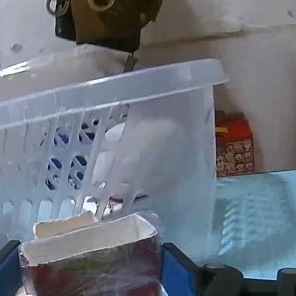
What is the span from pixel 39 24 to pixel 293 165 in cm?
95.9

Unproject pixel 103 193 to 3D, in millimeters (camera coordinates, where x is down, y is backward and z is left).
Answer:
(27, -203, 26)

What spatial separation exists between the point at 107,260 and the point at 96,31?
2.486 ft

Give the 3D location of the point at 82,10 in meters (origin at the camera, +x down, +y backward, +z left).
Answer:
(-0.333, -0.768, 0.146)

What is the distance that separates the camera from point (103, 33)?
2.622ft

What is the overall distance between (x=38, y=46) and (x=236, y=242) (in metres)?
0.929

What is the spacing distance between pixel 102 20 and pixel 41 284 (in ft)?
2.493

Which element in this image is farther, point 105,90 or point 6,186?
point 6,186

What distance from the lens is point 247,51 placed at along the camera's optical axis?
3.432 ft

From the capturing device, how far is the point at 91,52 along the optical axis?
3.304ft

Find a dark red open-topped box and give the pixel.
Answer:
(101, 288)

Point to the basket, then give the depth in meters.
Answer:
(51, 118), 0.188 meters

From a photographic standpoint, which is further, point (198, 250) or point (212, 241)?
point (212, 241)

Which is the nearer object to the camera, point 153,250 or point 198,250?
point 153,250

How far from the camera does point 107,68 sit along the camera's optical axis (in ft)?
3.341

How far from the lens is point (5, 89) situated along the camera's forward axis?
0.993m

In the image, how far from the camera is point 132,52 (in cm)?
93.9

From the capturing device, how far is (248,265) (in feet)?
0.678

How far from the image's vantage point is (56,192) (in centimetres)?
21.5
